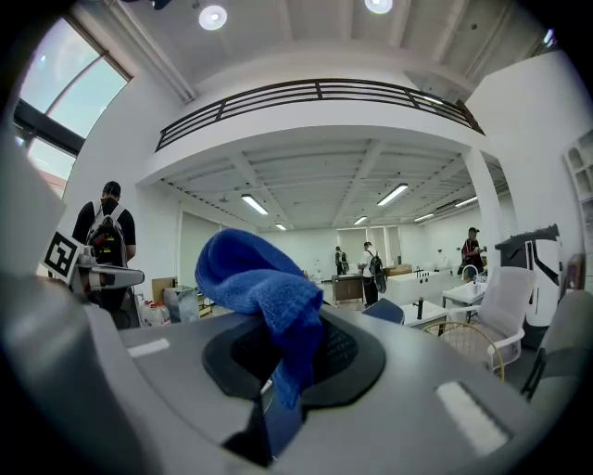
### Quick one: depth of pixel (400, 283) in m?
3.0 meters.

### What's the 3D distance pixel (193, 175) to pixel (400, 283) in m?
5.3 meters.

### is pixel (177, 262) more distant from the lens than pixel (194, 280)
No.

